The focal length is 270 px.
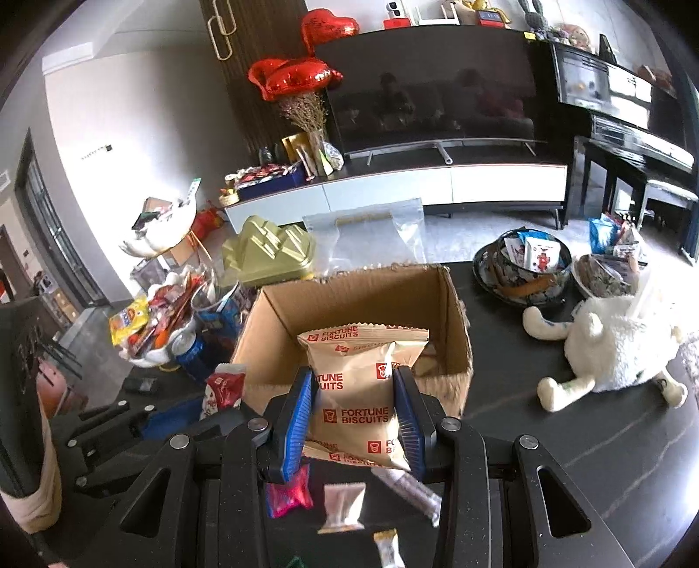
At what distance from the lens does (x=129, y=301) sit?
170.3cm

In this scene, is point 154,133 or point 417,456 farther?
point 154,133

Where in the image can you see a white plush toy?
(612,345)

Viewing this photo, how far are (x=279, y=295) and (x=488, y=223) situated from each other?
4.514 ft

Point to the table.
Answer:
[568, 437]

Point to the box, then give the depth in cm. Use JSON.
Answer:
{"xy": [357, 299], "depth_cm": 34.4}

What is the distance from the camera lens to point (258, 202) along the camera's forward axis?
1.382 m

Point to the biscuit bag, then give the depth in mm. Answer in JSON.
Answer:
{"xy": [358, 385], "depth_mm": 112}

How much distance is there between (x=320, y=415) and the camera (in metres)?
0.114

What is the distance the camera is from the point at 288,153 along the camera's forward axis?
1412mm

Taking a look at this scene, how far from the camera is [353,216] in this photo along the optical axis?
426mm

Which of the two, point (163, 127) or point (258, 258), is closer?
point (258, 258)

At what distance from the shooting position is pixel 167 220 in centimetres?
39.5

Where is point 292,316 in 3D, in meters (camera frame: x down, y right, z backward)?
(0.022, -0.086, -0.376)

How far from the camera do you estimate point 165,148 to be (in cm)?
183.6

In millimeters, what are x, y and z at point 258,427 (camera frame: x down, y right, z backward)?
(41, -30, -76)

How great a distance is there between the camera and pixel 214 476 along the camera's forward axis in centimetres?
6.3

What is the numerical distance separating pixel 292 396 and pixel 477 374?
1.069 ft

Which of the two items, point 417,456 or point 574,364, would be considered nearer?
point 417,456

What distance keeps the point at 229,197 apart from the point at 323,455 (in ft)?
5.251

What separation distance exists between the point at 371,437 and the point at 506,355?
329 mm
